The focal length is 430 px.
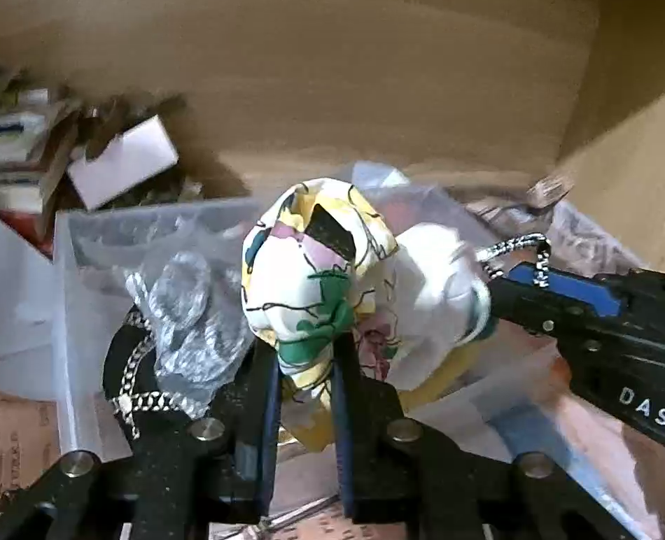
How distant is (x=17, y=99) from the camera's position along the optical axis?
210 millimetres

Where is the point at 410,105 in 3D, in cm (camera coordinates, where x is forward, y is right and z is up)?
(37.2, 7.3, 15.0)

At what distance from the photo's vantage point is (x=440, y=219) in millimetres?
305

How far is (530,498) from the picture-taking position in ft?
0.203

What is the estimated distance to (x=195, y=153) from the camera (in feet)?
1.113

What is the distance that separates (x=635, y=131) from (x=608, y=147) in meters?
0.041

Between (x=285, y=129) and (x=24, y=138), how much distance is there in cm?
21.8

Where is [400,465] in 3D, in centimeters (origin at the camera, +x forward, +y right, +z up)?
(7.6, 1.3, -3.8)

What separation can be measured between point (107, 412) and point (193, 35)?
0.264 meters

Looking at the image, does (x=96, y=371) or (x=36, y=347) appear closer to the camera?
(x=96, y=371)

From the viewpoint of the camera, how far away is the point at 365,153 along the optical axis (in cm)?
39.1

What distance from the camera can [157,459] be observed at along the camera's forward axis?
7.0cm

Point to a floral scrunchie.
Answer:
(316, 268)

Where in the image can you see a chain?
(134, 382)

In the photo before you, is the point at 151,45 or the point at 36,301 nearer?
the point at 36,301

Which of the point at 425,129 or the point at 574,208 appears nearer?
the point at 425,129

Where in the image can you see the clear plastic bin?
[77,276]

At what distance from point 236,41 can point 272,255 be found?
26.0cm

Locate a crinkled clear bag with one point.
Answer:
(183, 317)

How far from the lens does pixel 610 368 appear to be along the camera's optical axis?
0.124m

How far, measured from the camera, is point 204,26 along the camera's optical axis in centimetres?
27.4
